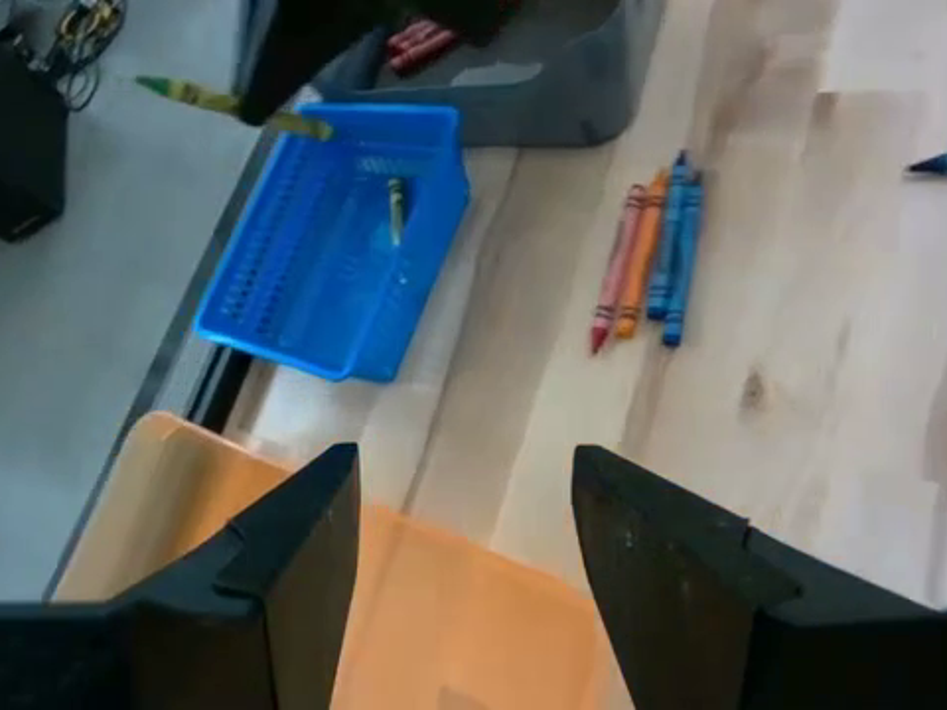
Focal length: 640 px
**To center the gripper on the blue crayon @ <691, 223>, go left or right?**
right

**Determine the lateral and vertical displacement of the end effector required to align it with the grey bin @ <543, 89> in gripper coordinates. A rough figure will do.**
0.05 m right and 0.07 m up

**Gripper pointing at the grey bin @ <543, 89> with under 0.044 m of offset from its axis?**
no

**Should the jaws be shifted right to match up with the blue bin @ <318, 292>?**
no

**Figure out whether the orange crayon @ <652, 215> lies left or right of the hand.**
right

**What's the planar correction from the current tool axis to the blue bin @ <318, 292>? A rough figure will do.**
0.07 m left and 0.04 m down

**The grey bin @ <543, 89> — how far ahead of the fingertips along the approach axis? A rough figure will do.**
0.24 m

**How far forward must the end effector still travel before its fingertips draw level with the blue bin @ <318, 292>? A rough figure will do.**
0.29 m

